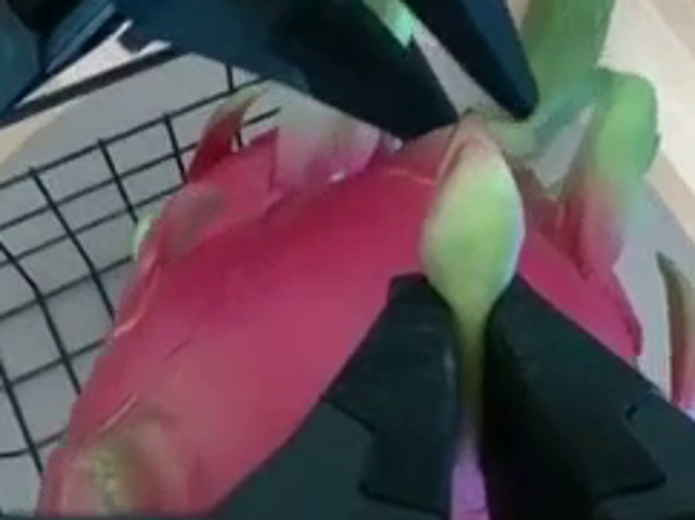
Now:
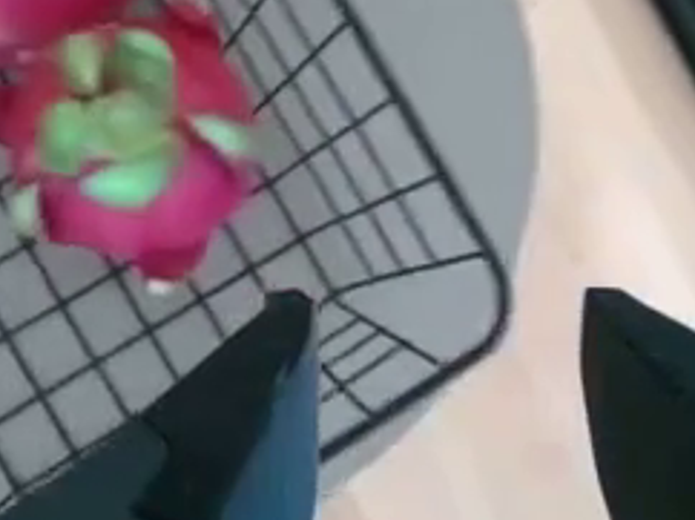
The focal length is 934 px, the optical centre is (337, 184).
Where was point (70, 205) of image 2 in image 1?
hidden
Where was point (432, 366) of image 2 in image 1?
out of view
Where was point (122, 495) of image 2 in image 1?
on the gripper
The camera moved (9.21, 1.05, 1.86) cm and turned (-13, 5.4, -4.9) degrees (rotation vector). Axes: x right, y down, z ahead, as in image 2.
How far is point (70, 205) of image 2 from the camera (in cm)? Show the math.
Same point in image 1: hidden, so can't triangulate
Depth by eye: about 29.4 cm
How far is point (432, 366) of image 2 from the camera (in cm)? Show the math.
Same point in image 1: out of view, so can't triangulate
Depth by eye: about 41.4 cm
